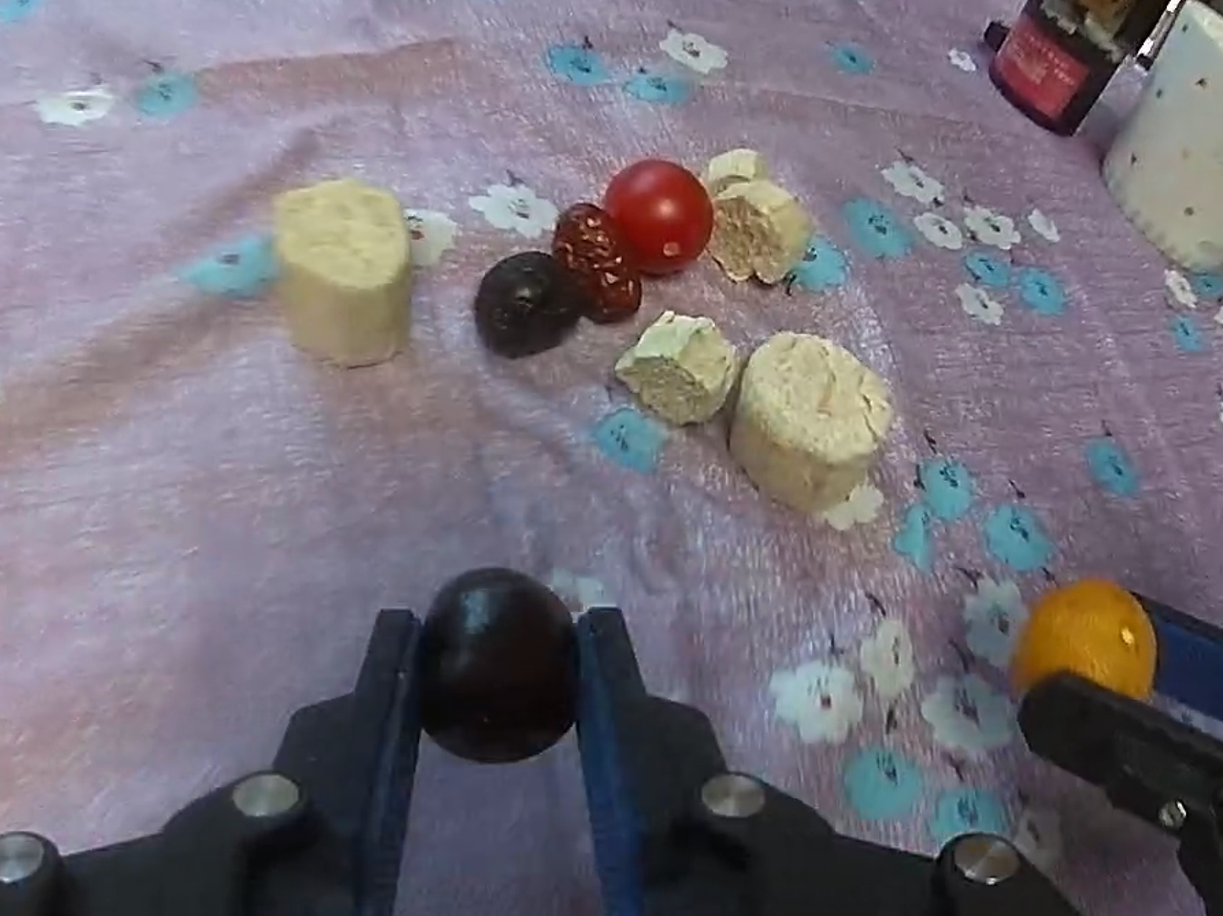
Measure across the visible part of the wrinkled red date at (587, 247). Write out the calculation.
Real size ≈ 3.0 cm
Edge pixels: (566, 210), (626, 316)
Size in the image = √((626 - 566)² + (316 - 210)²) = 122 px
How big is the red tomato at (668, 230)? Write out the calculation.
Real size ≈ 3.1 cm
Edge pixels: (628, 165), (691, 266)
Size in the image = √((691 - 628)² + (266 - 165)²) = 119 px
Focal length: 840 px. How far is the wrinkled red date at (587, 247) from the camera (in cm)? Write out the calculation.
Depth = focal length × real size / size in the image = 840 × 3.0 / 122 = 20.7 cm
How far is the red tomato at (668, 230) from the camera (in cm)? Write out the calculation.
Depth = focal length × real size / size in the image = 840 × 3.1 / 119 = 21.9 cm
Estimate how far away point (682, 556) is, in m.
0.178
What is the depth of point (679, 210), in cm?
20.5
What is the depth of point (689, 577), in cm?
17.6
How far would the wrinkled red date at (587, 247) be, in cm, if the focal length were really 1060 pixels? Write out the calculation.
Depth = focal length × real size / size in the image = 1060 × 3.0 / 122 = 26.1 cm
